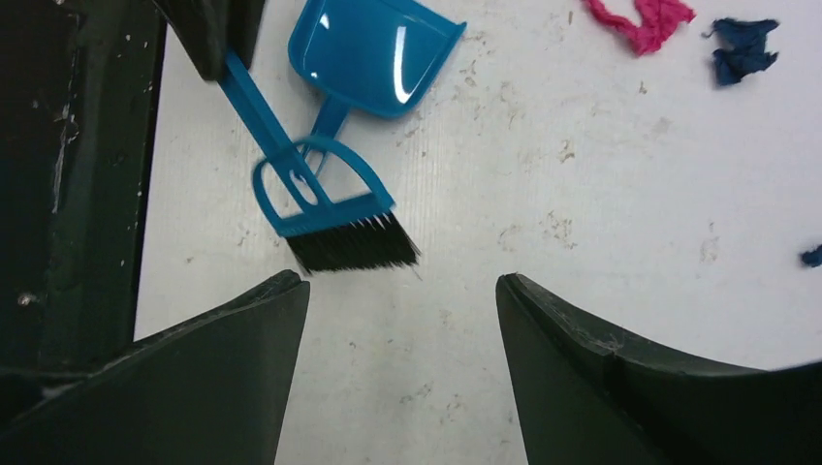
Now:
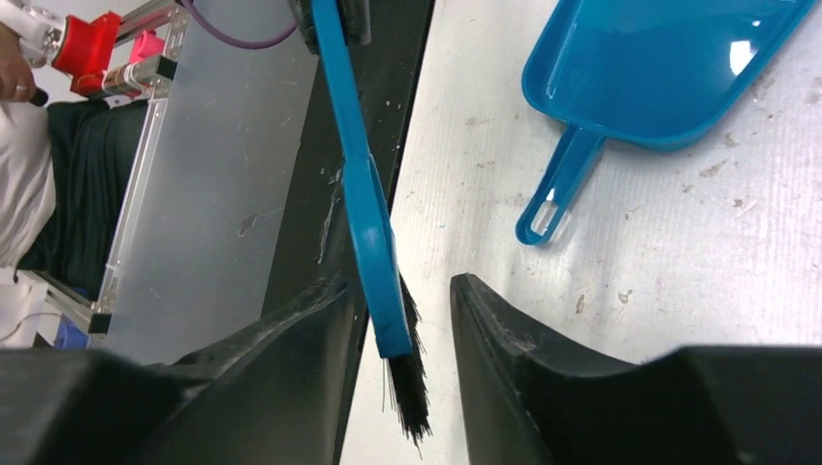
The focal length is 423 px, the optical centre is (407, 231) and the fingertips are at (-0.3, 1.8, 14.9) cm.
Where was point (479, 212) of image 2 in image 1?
[252, 157]
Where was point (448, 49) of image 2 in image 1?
out of view
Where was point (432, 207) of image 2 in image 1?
[203, 151]
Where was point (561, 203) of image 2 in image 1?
[326, 151]
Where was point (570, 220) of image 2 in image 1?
[329, 162]
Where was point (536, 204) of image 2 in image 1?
[308, 148]
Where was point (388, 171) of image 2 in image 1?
[141, 114]
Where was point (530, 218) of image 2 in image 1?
[304, 158]
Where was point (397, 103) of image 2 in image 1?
[142, 40]
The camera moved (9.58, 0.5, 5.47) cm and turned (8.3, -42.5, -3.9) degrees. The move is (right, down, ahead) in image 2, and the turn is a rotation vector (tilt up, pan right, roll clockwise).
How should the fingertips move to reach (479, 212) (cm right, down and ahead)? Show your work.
Match in image 1: (252, 157)
Lens distortion: small
Corrected for the turn = (252, 157) rotated by (-8.3, 42.5, 3.9) degrees = (585, 222)
Parallax in x = 585 - 479 = 106 px
Pixels from centre = 585 - 407 = 178 px
Depth = (focal length * move right - pixels from centre * move ahead) / parallax = (423 * 9.58 - 178 * 5.47) / 106 = (4052.34 - 973.66) / 106 = 3078.68 / 106 = 29.0 cm
Right of the camera = (x - centre x) * depth / focal length = (479 - 407) * 29.0 / 423 = 4.9 cm
Down from the camera = (y - centre y) * depth / focal length = (212 - 231) * 29.0 / 423 = -1.3 cm
Offset = (right, down, depth) - fingertips = (4.9, -1.3, 29.0) - (-0.3, 1.8, 14.9) = (5.2, -3.1, 14.1) cm
Between the fingers? no
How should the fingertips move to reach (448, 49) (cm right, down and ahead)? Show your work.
Match in image 1: out of view, so can't triangulate
Depth: about 33.9 cm
Right of the camera = (x - centre x) * depth / focal length = (448 - 407) * 33.9 / 423 = 3.3 cm
Down from the camera = (y - centre y) * depth / focal length = (49 - 231) * 33.9 / 423 = -14.6 cm
Offset = (right, down, depth) - fingertips = (3.3, -14.6, 33.9) - (-0.3, 1.8, 14.9) = (3.6, -16.4, 19.0) cm
Between the fingers? no
